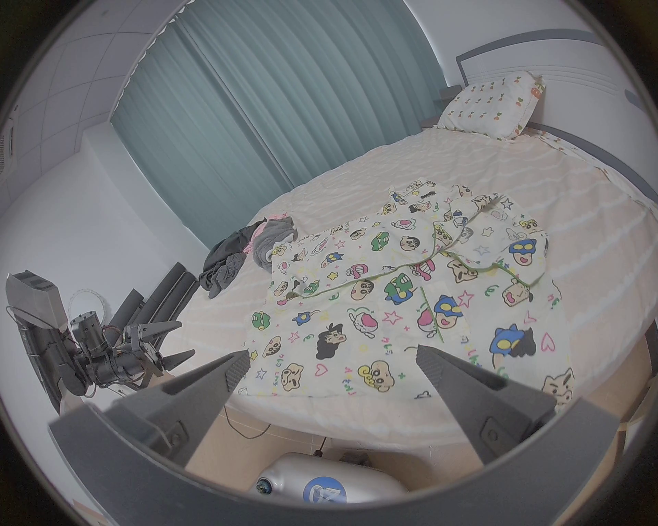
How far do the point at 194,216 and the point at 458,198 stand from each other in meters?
2.628

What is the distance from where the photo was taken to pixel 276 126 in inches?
51.48

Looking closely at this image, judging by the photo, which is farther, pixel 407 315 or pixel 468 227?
pixel 468 227

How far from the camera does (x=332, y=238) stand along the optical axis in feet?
1.516

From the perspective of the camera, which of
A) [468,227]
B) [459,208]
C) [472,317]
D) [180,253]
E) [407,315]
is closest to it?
[472,317]

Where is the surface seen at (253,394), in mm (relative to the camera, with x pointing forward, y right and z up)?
(264, -136, -238)

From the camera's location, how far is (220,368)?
64mm

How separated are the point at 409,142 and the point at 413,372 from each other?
3.938ft

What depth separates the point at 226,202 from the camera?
1808mm

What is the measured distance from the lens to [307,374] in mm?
246

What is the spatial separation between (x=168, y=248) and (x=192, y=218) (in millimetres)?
501

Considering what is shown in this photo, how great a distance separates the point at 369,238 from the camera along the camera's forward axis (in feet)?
1.296

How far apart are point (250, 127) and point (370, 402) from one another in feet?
6.415

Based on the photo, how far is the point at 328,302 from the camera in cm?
31.9

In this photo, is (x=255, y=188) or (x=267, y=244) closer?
(x=267, y=244)

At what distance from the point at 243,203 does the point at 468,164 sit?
2.012 m

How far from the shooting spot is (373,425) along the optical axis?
16.8 cm

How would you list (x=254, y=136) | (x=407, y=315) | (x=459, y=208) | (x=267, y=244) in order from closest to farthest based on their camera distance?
(x=407, y=315) < (x=459, y=208) < (x=267, y=244) < (x=254, y=136)

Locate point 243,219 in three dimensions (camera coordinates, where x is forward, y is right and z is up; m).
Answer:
(1.953, -1.010, 0.525)

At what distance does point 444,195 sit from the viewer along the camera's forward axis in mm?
344

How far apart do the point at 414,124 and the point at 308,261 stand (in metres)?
1.666

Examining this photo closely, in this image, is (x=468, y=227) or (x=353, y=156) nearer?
(x=468, y=227)

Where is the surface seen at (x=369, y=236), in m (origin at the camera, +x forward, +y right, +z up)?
(0.400, 0.094, 0.063)
